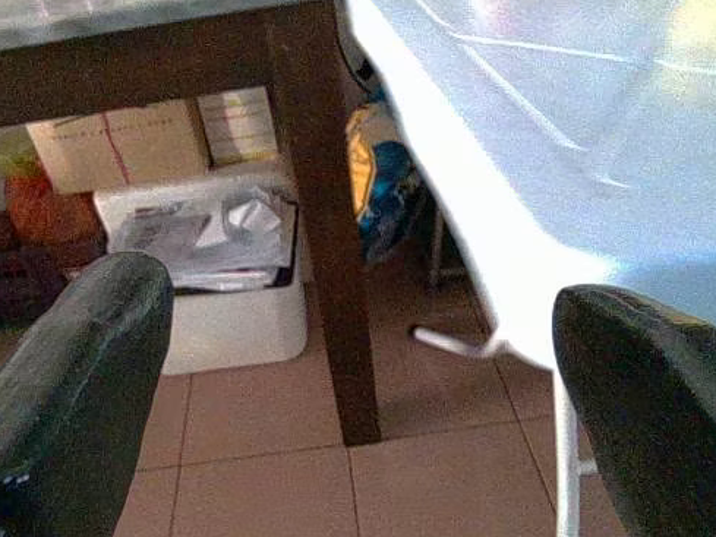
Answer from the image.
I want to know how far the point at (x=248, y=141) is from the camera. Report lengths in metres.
approximately 1.100 metres
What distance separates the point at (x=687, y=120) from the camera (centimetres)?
approximately 20.8 centimetres
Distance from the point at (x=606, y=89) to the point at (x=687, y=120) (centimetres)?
approximately 4.0 centimetres
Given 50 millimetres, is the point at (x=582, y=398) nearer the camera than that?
no
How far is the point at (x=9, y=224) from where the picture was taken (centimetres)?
approximately 114.1 centimetres
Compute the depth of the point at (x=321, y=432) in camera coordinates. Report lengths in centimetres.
approximately 97.1 centimetres
